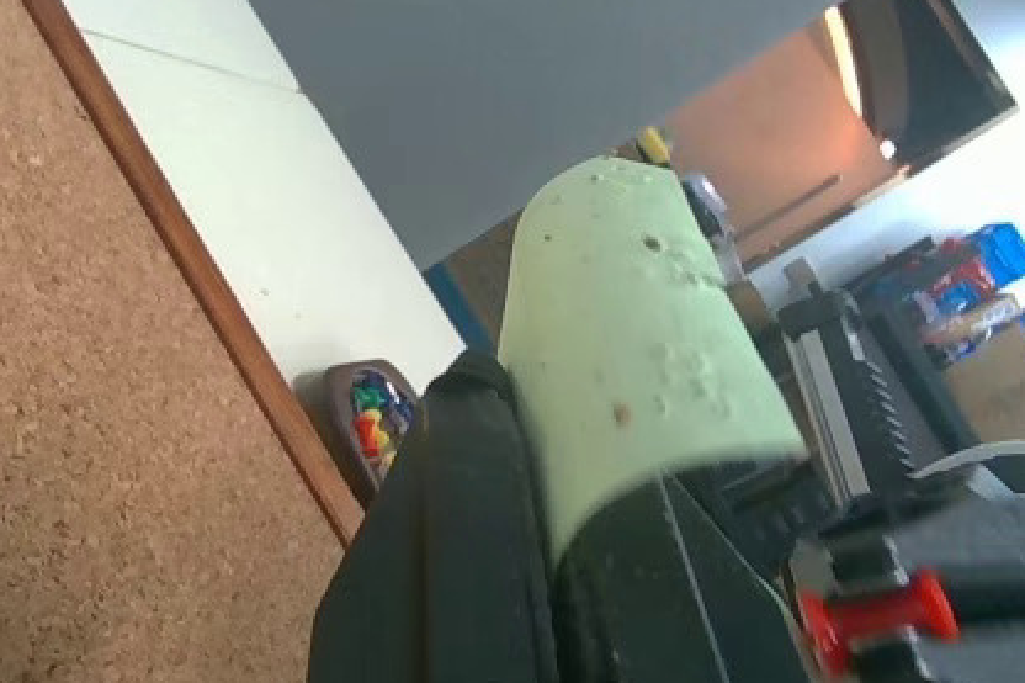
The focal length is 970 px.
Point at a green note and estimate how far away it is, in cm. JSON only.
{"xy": [639, 376], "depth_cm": 8.2}
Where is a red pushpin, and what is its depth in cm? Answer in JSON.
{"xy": [912, 610], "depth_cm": 8.6}
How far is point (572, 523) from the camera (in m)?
0.07
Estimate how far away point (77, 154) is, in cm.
24.3
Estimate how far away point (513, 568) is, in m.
0.07
